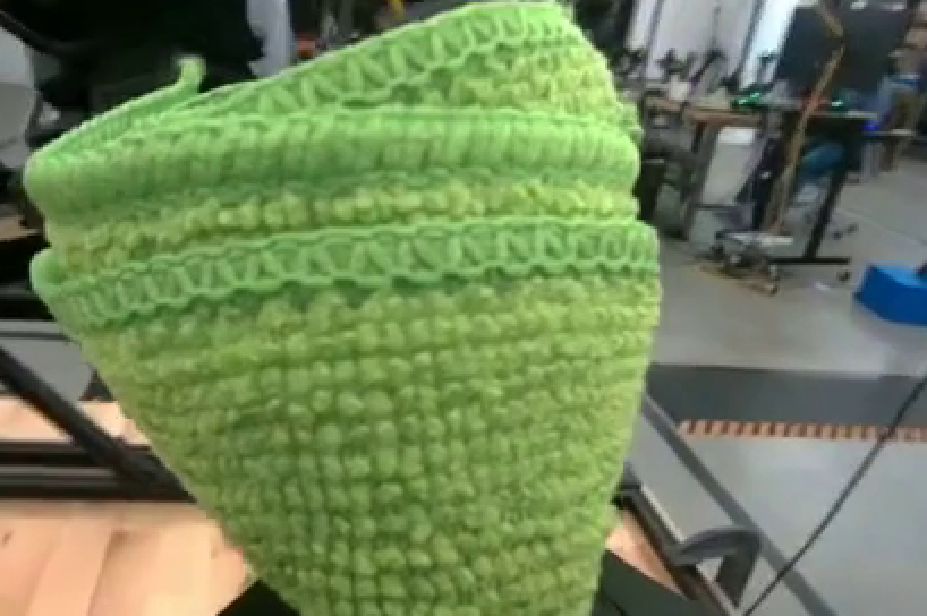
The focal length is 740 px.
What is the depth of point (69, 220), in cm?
6.5
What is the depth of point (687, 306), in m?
3.76
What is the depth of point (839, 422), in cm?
281.3
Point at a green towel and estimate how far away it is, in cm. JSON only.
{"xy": [347, 268], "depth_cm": 5.7}
